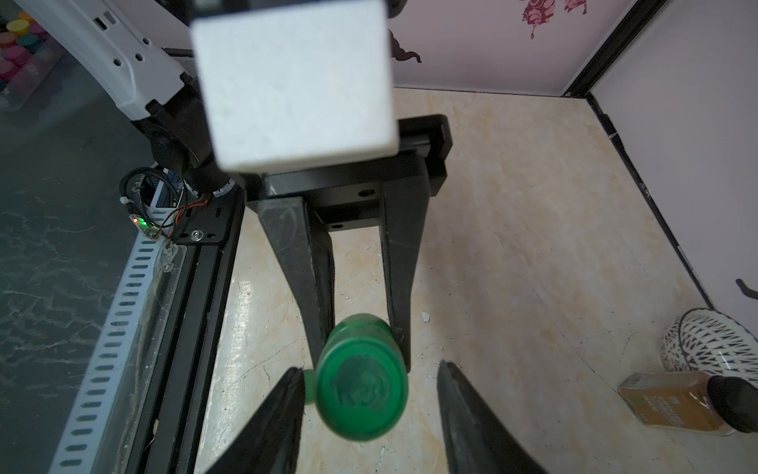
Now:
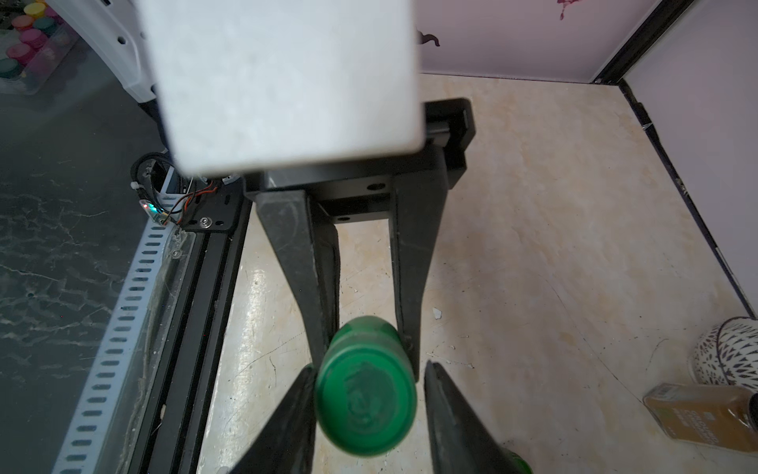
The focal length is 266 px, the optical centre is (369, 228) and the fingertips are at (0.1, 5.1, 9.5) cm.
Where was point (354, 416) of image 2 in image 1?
[350, 403]
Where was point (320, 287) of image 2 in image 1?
[317, 285]
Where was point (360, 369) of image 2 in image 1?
[356, 359]
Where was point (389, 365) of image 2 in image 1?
[382, 355]
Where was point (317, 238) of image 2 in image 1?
[314, 241]
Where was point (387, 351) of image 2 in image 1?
[381, 342]
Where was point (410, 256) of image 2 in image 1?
[398, 253]
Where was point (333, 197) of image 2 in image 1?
[328, 204]
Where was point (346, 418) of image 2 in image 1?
[341, 405]
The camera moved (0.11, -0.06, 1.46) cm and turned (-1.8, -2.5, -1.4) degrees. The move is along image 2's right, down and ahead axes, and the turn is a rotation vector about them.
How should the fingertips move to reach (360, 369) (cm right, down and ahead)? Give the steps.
Same point in image 1: (356, 359)
Lens distortion: small
With the camera's turn undone = (356, 359) rotated by (1.8, 2.5, 1.4) degrees = (365, 348)
Shift in y = 348 - 369 = -21 px
Pixels from centre = 348 - 228 = 120 px
Depth = (focal length * move down - pixels from centre * move ahead) / shift = (266 * (-0.06) - 120 * 1.46) / (-21) = (-15.96 - 175.2) / (-21) = -191.16 / (-21) = 9.1 cm
Right of the camera ~ -0.3 cm
Down from the camera ~ 4.5 cm
Offset = (right, down, depth) - fingertips = (-0.3, 4.5, 9.1) - (0.1, 5.1, 9.5) = (-0.4, -0.6, -0.4) cm
Between the fingers? yes
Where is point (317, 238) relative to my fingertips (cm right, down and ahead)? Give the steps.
Same point in image 1: (314, 241)
Lens distortion: small
With the camera's turn undone = (314, 241) rotated by (1.8, 2.5, 1.4) degrees = (326, 231)
Shift in x = 326 - 317 = 9 px, too small to triangulate
Depth ~ 10.6 cm
Right of the camera = (x - centre x) * depth / focal length = (317 - 369) * 10.6 / 266 = -2.1 cm
Down from the camera = (y - centre y) * depth / focal length = (238 - 228) * 10.6 / 266 = 0.4 cm
Offset = (right, down, depth) - fingertips = (-2.1, 0.4, 10.6) - (0.1, 5.1, 9.5) = (-2.2, -4.7, 1.1) cm
Between the fingers? no
